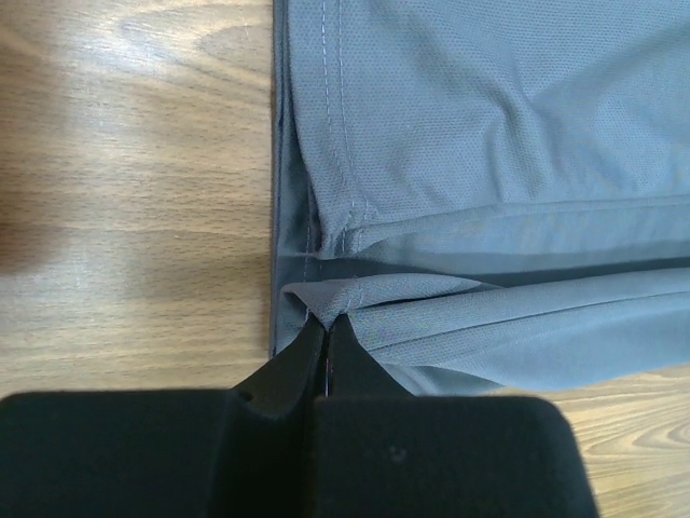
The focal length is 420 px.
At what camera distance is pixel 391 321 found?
173 mm

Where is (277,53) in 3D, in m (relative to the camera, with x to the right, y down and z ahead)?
(-0.024, -0.073, 0.146)

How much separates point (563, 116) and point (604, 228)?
0.073 meters

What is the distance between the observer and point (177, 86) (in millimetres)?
141

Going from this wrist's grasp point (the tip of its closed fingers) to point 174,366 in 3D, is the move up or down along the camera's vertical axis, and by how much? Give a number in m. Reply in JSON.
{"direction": "down", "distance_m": 0.023}

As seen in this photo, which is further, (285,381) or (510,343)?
(510,343)

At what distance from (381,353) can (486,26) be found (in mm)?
136

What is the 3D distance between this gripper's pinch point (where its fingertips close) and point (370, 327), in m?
0.026

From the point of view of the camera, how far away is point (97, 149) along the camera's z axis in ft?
0.458

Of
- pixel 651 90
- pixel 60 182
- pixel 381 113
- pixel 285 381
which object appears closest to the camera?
pixel 285 381

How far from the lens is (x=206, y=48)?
0.140m

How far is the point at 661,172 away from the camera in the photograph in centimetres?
21.6

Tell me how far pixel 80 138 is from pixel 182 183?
34 millimetres

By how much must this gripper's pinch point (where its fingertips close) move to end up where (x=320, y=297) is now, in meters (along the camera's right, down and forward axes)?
(-0.003, -0.007, 0.004)

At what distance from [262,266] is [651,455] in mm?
333

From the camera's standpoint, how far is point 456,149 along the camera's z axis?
17.2cm

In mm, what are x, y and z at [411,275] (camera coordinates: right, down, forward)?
(27, 5, 182)

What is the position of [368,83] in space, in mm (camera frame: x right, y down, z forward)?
(8, -67, 157)

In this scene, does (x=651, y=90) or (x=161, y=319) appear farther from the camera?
(x=651, y=90)

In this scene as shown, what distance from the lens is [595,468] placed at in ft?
0.970

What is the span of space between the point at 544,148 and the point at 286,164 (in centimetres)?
11.6

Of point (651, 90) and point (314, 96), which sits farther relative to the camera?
point (651, 90)

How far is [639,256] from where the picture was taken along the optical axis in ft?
0.795

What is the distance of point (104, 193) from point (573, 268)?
0.740 feet

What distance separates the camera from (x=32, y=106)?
0.131 meters

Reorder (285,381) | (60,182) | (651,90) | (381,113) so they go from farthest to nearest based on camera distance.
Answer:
(651,90) > (381,113) > (60,182) > (285,381)

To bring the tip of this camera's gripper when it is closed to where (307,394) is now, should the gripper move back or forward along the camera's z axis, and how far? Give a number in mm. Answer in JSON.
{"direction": "back", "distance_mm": 72}
